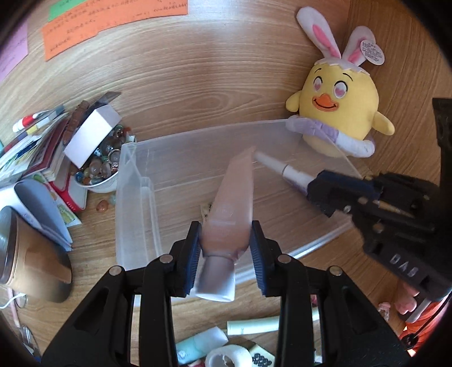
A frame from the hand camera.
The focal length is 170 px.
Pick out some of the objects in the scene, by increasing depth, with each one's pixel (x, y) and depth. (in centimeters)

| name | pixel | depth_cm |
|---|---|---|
| white small box | [97, 126] | 15.1 |
| bowl of beads | [99, 174] | 17.1 |
| yellow chick plush toy | [338, 100] | 20.0 |
| clear plastic box | [164, 182] | 23.1 |

